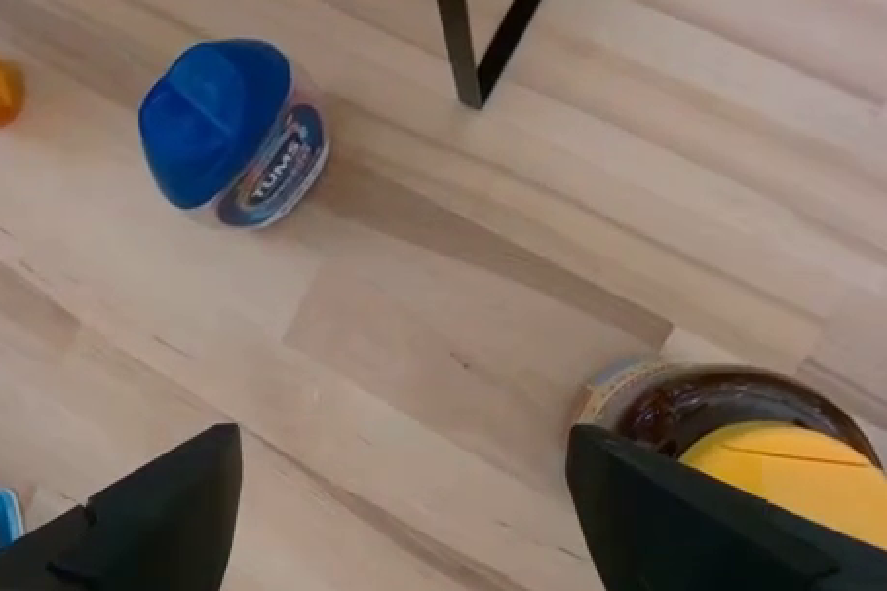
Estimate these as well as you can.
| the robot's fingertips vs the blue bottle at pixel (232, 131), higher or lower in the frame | Lower. |
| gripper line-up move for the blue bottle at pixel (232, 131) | Left: 0.054 m / up: 0.045 m. |
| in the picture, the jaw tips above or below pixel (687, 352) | Below. |
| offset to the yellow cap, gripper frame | Right: 0.089 m / down: 0.021 m / forward: 0.028 m. |
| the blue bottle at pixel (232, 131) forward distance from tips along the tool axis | 0.142 m. |
